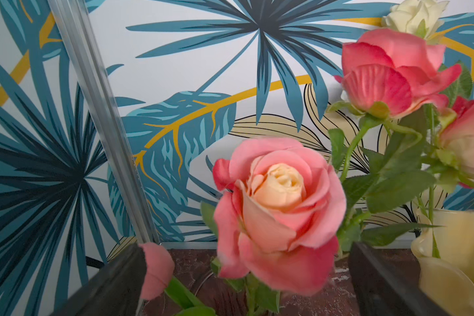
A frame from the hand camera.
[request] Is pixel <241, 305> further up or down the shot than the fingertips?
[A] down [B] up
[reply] A
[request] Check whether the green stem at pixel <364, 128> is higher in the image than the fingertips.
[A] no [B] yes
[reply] B
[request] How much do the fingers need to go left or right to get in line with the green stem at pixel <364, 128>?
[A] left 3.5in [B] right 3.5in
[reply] B
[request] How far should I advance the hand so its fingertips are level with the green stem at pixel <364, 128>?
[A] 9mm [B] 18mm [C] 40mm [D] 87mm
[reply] D
